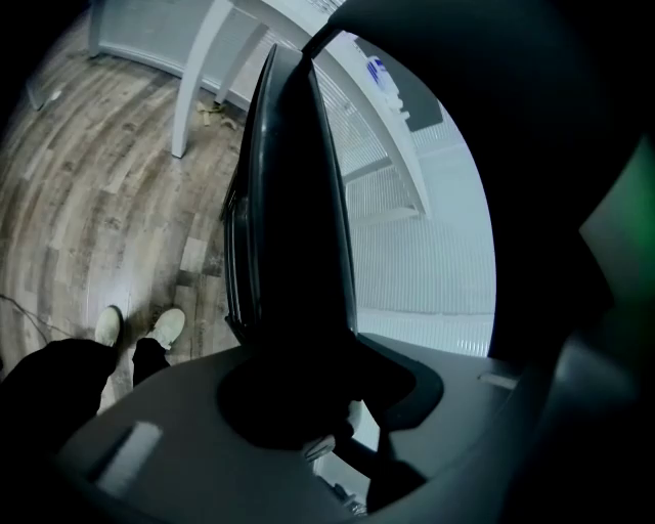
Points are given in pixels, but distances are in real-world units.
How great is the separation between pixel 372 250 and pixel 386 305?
0.409m

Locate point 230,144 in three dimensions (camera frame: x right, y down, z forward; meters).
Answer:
(-0.549, -0.669, 0.689)

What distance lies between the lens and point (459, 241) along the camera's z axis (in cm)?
71.8

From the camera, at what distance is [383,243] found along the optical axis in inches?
41.62

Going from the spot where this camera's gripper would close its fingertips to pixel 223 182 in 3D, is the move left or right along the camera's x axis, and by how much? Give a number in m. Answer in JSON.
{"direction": "left", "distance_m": 0.543}

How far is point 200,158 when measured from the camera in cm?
57.1

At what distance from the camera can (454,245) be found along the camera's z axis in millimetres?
732

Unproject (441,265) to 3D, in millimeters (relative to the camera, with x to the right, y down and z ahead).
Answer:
(674, 37, 765)

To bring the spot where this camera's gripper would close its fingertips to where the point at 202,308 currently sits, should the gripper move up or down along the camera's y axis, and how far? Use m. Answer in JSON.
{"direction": "down", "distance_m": 0.173}

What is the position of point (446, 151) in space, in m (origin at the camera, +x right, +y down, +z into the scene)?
(0.908, -0.802, 0.827)

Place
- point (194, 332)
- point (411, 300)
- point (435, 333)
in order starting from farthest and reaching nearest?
point (411, 300) > point (435, 333) > point (194, 332)

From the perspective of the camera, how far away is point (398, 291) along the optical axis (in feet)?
2.969

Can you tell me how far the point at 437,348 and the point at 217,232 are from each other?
1298mm

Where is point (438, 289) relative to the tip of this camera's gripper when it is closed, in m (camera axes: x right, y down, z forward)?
(0.635, 0.116, 0.638)

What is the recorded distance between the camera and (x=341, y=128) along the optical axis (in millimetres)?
923

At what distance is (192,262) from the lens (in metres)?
0.567

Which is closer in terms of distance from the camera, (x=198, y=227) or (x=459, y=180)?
(x=198, y=227)

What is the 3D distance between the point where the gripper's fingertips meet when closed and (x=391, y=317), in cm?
93.4

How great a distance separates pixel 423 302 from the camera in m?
0.789

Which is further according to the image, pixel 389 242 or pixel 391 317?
pixel 389 242

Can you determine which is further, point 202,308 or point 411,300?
point 411,300

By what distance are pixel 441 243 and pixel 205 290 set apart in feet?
4.213

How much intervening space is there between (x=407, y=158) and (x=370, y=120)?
0.671ft

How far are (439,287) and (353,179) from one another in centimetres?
116.0

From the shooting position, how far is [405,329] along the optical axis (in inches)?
31.89

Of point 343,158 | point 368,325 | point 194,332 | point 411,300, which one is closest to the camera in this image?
point 194,332

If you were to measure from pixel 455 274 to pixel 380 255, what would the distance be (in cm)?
49.9
